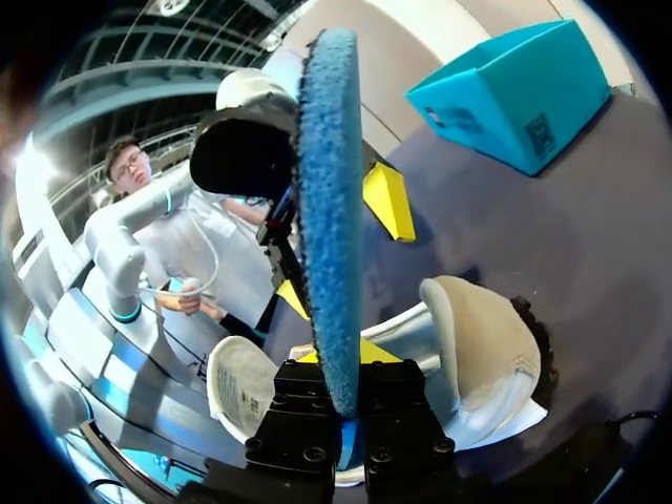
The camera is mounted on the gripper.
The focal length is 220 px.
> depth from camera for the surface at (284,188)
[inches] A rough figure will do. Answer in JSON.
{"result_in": 7}
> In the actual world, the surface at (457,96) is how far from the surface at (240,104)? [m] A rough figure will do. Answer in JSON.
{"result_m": 0.26}
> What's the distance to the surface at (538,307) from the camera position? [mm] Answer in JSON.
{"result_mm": 123}
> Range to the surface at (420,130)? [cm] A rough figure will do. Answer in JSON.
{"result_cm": 62}
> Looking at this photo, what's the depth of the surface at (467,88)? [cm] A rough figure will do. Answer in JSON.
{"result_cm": 17}
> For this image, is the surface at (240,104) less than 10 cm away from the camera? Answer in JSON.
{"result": false}
